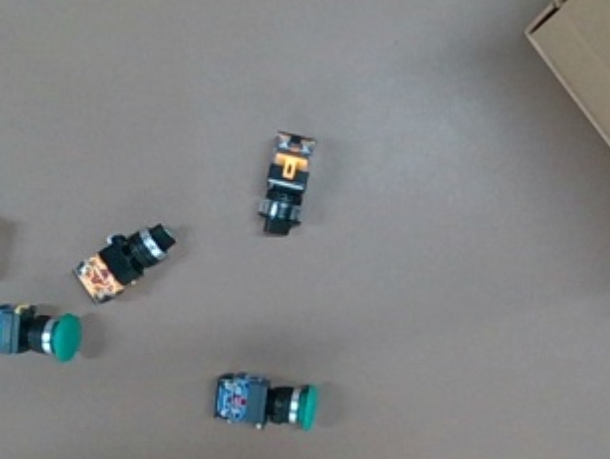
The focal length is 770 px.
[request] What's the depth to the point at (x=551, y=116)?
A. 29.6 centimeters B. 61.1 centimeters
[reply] B
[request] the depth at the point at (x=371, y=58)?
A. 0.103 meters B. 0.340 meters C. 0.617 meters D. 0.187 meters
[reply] C
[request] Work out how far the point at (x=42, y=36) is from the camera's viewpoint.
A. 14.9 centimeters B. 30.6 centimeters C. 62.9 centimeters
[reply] C
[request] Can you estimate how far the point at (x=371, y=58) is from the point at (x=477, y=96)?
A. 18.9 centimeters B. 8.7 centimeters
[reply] B
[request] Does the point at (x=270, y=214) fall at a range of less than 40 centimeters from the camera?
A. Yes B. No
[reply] B
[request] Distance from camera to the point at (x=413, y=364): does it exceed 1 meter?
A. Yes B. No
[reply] B
